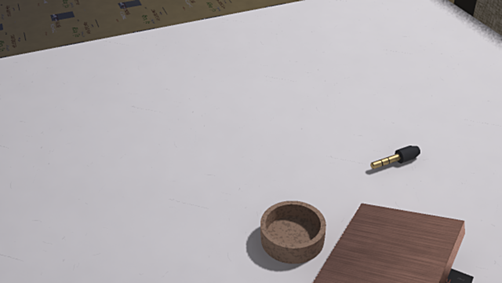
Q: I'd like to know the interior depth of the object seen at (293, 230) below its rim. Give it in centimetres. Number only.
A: 1.4
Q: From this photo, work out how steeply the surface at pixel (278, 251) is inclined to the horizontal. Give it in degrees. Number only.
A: 89
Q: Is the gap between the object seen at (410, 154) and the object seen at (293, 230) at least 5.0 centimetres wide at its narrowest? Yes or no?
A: yes
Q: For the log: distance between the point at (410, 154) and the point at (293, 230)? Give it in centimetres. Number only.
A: 14.2
